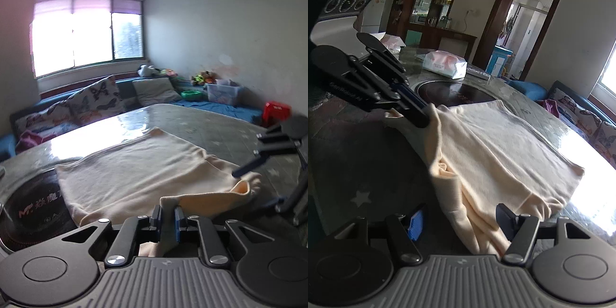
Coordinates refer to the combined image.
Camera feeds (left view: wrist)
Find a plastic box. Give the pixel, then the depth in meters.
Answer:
[224, 94], 1.967 meters

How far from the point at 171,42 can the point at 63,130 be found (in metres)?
2.239

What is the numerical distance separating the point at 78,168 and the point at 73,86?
7.044 ft

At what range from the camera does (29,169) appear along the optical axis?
0.368m

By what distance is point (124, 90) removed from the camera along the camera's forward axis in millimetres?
2135

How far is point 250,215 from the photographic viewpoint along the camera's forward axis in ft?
0.622

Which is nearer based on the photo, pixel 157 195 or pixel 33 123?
pixel 157 195

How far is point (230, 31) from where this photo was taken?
1736 mm

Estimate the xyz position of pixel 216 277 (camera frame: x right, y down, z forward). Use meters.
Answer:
(0.020, 0.041, 0.045)

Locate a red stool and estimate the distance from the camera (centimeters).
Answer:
(276,111), 148.6 centimeters

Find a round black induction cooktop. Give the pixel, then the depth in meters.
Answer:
[29, 208], 0.244 meters

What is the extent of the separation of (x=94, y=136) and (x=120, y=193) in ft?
0.941

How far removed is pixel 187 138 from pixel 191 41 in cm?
252.9

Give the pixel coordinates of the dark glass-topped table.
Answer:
[214, 128]

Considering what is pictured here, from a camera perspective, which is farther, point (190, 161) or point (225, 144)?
point (225, 144)

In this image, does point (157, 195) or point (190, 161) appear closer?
point (157, 195)

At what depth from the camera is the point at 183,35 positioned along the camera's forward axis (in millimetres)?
2295

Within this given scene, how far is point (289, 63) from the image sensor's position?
4.459 ft

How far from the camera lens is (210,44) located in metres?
2.041

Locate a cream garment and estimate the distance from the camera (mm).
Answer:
(131,171), 315 mm

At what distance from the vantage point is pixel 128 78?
240.9 cm

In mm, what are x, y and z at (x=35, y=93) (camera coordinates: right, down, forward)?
(-1324, -690, 1545)
